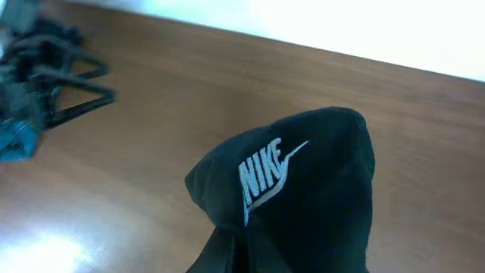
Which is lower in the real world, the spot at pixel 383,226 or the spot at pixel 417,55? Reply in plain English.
The spot at pixel 383,226 is lower.
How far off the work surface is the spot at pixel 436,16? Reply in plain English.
It's 130 millimeters up.
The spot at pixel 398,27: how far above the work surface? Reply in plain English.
Its height is 96 millimeters.
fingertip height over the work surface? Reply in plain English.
I'd estimate 376 millimeters.
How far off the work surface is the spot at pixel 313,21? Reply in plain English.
It's 74 millimeters up.
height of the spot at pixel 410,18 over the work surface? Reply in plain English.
It's 119 millimeters up.
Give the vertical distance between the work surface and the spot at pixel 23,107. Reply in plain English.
Its height is 288 millimeters.
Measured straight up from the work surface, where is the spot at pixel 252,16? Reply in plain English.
Its height is 60 millimeters.
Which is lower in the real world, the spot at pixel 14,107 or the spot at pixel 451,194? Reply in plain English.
It's the spot at pixel 451,194.
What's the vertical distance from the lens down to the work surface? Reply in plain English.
It's 475 millimeters up.
